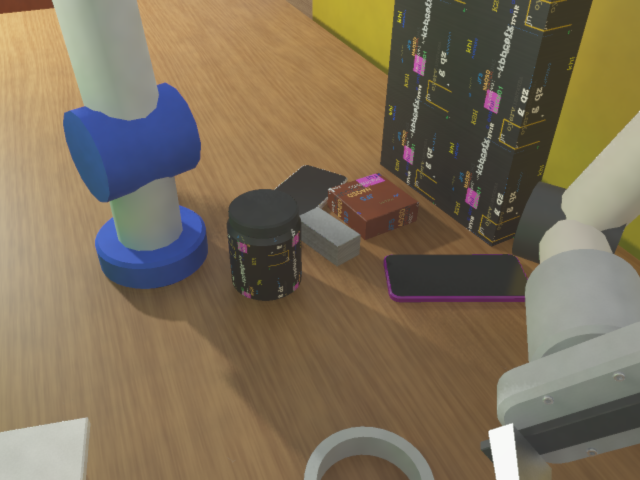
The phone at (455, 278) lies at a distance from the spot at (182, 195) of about 0.37 metres.
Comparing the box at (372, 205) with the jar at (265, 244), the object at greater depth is the box.
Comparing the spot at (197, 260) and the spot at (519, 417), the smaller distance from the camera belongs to the spot at (519, 417).
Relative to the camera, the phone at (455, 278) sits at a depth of 0.63 metres.
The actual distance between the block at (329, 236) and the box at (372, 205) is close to 0.08 metres.
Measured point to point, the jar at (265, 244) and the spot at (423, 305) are 0.18 metres apart.
